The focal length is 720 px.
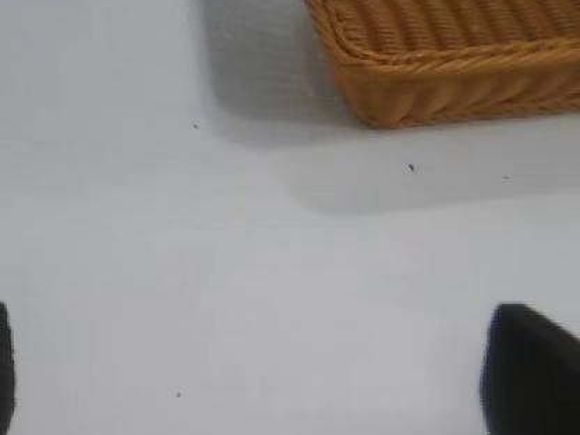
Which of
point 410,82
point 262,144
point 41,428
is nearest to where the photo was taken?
point 41,428

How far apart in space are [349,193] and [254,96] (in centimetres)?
9.7

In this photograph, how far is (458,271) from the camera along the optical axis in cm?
39.4

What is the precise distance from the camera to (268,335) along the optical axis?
14.48 inches

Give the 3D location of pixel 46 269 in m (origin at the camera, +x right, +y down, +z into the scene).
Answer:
(-0.132, 0.028, 0.387)

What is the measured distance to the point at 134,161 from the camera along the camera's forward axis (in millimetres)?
430

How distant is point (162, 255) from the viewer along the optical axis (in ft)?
1.289

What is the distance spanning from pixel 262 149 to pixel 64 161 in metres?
0.120

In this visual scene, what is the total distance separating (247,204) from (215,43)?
0.141 meters

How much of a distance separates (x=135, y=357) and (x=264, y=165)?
13.8 centimetres

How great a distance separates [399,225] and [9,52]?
0.289 meters

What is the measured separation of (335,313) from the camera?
1.236ft

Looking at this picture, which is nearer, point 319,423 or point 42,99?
point 319,423

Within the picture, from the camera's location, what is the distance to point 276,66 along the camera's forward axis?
481mm

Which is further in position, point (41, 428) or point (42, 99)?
point (42, 99)

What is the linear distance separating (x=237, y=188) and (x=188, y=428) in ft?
0.465

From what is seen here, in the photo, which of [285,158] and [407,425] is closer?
[407,425]

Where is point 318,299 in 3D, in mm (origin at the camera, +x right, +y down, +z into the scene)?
(15, 43, 380)

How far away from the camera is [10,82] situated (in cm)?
46.5

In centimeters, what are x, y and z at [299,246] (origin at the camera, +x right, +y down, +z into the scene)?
(0.5, 1.6, 39.9)

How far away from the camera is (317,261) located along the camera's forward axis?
394 millimetres

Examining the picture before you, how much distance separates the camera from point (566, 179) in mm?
433

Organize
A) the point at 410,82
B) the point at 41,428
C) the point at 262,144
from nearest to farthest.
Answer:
the point at 41,428 → the point at 410,82 → the point at 262,144
